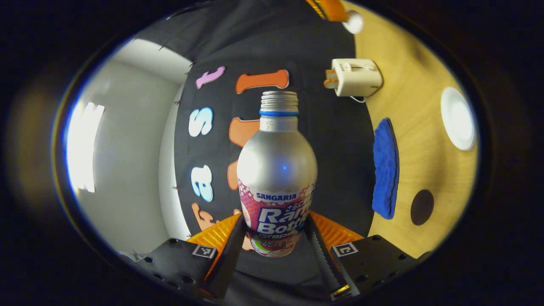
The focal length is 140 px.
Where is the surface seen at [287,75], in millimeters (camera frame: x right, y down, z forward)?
(69, -419, 525)

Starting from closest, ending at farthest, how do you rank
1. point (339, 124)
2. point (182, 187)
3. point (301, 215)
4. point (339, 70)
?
point (301, 215), point (339, 70), point (339, 124), point (182, 187)

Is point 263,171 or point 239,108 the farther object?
point 239,108

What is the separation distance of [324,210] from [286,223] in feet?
1.372

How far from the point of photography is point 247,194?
8.6 centimetres

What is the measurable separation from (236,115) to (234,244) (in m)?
0.629

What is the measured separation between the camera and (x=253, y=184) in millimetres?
79

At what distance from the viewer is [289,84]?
0.540 meters

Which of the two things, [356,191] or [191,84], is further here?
[191,84]

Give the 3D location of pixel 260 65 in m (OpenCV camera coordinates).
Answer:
(-0.059, -0.512, 0.543)

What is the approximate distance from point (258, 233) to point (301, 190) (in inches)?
2.44

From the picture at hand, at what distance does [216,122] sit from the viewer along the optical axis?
66.2 centimetres

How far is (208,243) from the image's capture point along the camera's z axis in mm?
70

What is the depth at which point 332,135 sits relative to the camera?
0.475 meters

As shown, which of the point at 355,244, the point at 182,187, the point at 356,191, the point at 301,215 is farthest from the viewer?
the point at 182,187

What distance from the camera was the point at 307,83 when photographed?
513 mm

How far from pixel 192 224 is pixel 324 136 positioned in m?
0.965

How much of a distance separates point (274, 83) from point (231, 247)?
2.191 ft

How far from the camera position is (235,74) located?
0.616 m

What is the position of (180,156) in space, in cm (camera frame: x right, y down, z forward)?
(-58.4, 0.9, 73.1)

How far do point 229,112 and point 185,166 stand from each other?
455 millimetres

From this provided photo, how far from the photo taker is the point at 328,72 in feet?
1.178

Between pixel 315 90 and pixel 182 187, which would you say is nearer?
pixel 315 90
